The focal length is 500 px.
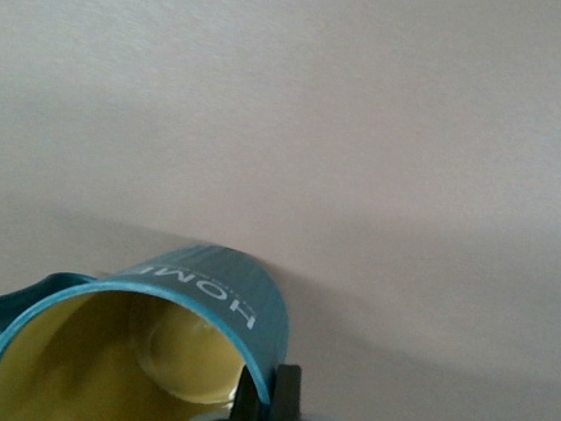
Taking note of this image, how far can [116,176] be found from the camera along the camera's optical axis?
234 millimetres

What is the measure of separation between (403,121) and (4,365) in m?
0.171

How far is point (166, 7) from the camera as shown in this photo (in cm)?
21.9

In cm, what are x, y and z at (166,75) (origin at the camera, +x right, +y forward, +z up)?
(-5.0, 22.4, 6.0)

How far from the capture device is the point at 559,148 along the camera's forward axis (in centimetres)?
20.7

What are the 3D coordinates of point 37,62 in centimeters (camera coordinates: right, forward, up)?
(-11.0, 23.0, 6.7)

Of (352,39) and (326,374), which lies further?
(326,374)

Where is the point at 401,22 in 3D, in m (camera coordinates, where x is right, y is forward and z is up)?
(0.051, 0.208, 0.080)

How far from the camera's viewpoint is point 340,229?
8.83 inches

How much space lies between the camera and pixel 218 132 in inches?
8.84

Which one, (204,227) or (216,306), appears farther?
(204,227)

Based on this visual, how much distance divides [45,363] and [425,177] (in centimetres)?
16.4

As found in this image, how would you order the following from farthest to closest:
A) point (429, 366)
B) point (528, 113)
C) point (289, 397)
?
point (429, 366) → point (528, 113) → point (289, 397)

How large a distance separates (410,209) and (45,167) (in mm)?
169

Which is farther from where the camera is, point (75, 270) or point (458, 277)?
point (75, 270)

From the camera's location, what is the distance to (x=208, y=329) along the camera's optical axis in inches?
8.78

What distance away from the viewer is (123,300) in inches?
8.44

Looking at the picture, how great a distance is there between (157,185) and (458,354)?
0.527ft

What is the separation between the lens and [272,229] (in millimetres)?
228

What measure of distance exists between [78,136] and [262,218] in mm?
93

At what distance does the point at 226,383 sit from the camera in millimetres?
225

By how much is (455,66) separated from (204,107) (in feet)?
0.361

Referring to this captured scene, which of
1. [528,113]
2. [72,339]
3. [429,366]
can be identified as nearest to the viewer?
[72,339]
